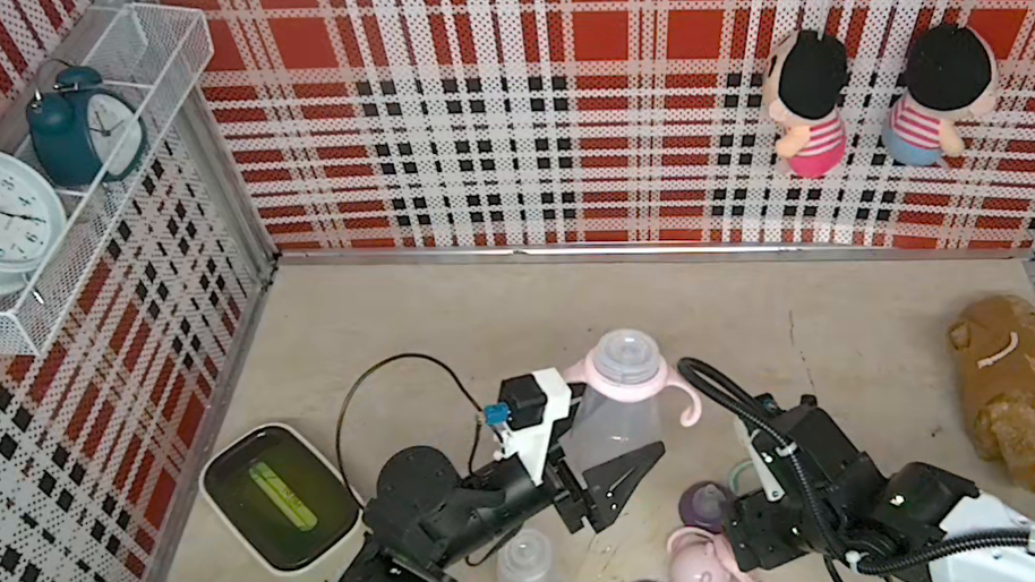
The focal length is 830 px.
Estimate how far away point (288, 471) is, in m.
0.94
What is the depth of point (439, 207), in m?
1.24
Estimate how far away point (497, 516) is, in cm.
66.1
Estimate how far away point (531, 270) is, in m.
1.24
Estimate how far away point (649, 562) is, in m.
0.93
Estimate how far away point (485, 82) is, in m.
1.06
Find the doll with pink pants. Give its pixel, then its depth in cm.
(805, 86), 96.5 cm
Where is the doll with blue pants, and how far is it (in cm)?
(950, 70), 93.7 cm
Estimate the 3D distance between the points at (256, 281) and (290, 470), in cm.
44.4
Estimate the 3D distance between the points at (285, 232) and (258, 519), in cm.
51.8
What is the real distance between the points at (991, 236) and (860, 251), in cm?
19.5
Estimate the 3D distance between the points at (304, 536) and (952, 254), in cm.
99.3
